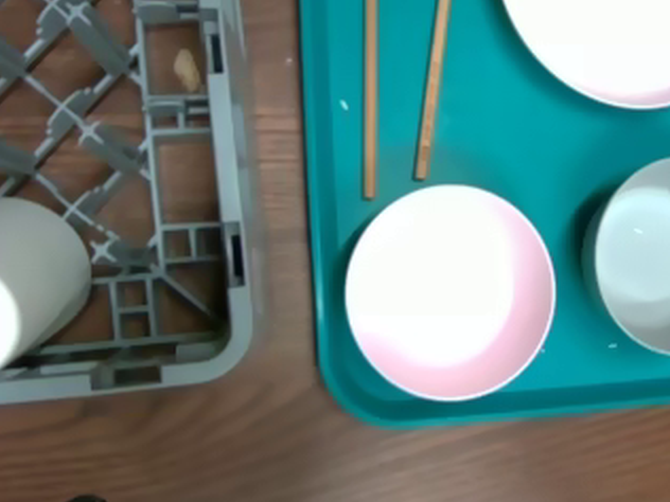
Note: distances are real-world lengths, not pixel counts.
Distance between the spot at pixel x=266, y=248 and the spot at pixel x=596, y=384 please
228 millimetres.
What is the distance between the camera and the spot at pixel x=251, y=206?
364 millimetres.
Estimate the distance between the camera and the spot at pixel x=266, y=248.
420 millimetres.
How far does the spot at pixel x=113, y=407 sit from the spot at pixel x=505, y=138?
283 millimetres.
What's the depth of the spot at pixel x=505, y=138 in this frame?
429 millimetres.
